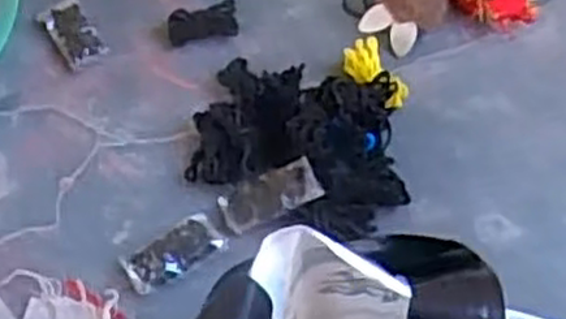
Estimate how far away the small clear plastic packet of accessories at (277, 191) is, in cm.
64.5
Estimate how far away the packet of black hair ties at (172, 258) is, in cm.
63.1
